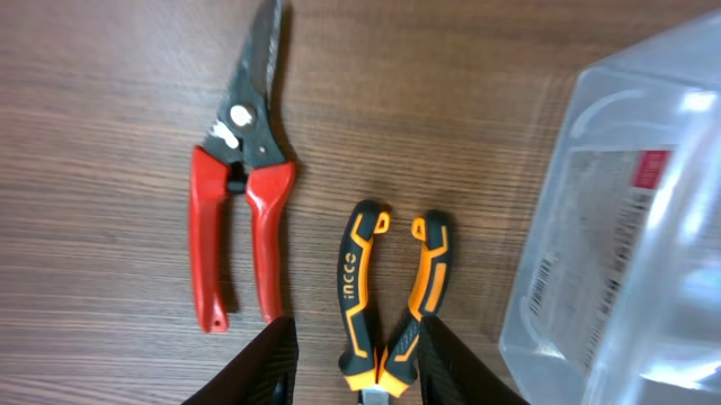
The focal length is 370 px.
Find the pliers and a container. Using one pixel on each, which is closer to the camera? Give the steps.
Pliers: at (241, 164), depth ≈ 18.4 cm
Container: at (612, 335), depth ≈ 10.7 cm
Compare the depths: 10.7 < 18.4
Answer: container
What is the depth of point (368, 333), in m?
0.189
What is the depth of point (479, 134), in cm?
18.6
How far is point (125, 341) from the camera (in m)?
0.209
